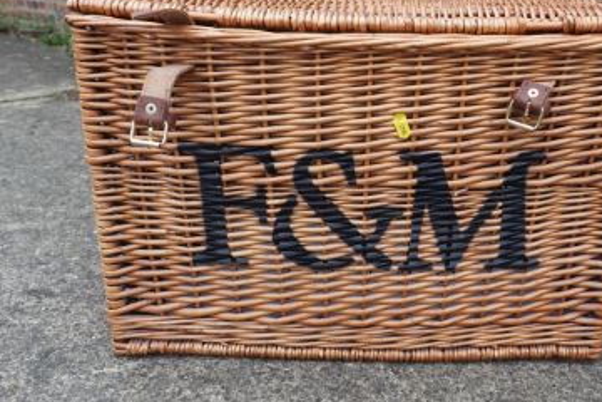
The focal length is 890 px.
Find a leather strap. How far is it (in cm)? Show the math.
Location: (158, 97)
Edges: (146, 126), (171, 66)
Apparent span = √((171 - 146)² + (126 - 66)²) = 65 px
Physical span ≈ 6.3 cm
Distance from the camera = focal length · physical span / apparent span = 890 · 6.3 / 65 = 86.3 cm
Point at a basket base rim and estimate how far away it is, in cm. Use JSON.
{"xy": [355, 354], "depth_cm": 98.0}
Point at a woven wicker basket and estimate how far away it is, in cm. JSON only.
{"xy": [363, 170], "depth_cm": 91.7}
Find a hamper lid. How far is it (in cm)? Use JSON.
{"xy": [380, 9], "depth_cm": 91.0}
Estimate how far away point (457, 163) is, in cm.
92.0
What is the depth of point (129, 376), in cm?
94.7
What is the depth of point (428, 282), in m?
0.964
